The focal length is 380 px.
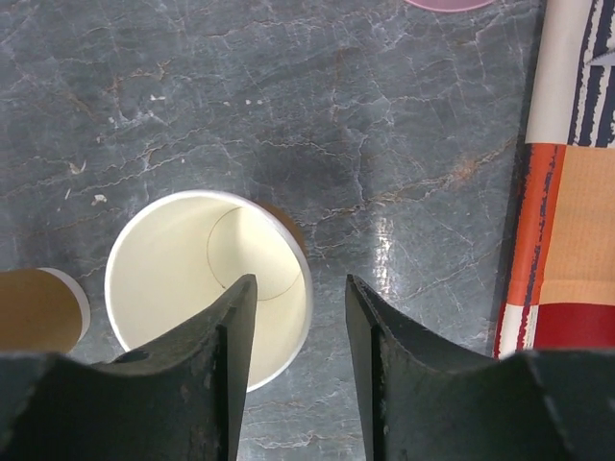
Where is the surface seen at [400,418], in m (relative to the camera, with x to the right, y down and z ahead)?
(0.017, 0.033, 0.066)

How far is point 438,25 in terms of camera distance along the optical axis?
0.211 m

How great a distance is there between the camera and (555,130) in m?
0.200

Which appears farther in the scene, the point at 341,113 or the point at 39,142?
the point at 39,142

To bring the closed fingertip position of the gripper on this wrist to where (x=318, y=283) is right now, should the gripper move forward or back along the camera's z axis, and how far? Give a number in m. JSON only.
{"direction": "forward", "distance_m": 0.093}

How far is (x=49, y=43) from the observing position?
0.235 metres

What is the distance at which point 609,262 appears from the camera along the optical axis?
0.219 metres

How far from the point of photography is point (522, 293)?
214 mm

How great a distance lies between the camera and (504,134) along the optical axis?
217 millimetres

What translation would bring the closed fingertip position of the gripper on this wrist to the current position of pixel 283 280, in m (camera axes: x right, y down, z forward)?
(-0.012, 0.011, 0.089)

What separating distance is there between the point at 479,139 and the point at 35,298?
0.910ft

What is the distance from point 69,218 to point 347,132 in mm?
193

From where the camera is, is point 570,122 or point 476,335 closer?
point 570,122

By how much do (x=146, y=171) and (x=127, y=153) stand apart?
0.017m

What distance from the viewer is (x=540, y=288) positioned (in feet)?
0.711

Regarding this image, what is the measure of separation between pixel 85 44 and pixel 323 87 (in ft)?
0.499

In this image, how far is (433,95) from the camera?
0.218m

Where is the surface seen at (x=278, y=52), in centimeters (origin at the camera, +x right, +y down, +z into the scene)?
(-1.6, -10.6, 22.2)

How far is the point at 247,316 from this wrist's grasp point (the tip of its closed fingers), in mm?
33

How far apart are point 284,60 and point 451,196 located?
0.420 ft

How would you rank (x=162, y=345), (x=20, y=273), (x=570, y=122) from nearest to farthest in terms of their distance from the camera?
1. (x=162, y=345)
2. (x=570, y=122)
3. (x=20, y=273)

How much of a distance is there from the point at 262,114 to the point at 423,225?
0.119 m

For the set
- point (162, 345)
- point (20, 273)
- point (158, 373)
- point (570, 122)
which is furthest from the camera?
point (20, 273)

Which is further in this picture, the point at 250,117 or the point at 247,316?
the point at 250,117

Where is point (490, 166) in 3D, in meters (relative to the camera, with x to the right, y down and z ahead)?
(0.109, -0.038, 0.221)

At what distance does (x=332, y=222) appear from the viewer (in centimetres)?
23.5

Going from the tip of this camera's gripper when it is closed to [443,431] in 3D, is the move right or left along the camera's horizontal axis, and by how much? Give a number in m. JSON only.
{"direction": "right", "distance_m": 0.021}
